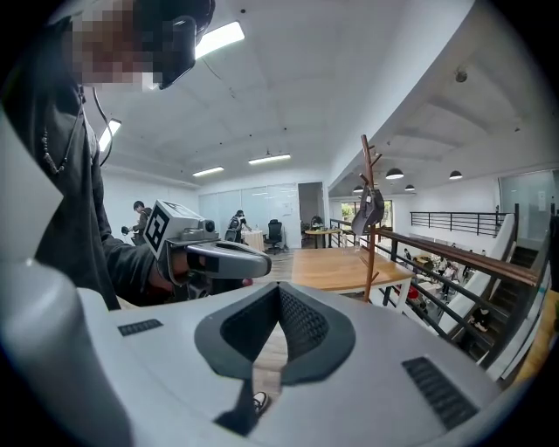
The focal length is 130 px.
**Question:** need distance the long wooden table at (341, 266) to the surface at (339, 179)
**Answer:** My estimate is 2.63 m.

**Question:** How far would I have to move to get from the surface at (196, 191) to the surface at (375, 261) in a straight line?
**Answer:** I'd say 6.04 m.

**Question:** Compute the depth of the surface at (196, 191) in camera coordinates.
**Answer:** Roughly 4.88 m from the viewpoint.

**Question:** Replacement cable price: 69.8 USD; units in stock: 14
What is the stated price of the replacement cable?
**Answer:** The stated price of the replacement cable is 69.8 USD.

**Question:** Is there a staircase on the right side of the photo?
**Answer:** Yes, there is a staircase on the right side of the photo.

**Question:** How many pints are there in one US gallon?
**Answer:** There are eight US pints in one US gallon.

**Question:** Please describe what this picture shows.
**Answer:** The picture shows a wide-angle view of a bright indoor workspace with a gripper in the foreground, a person in dark clothing on the left, a wooden table with a coat rack beside it, and a railed staircase on the right.

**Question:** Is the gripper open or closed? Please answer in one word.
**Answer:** Open

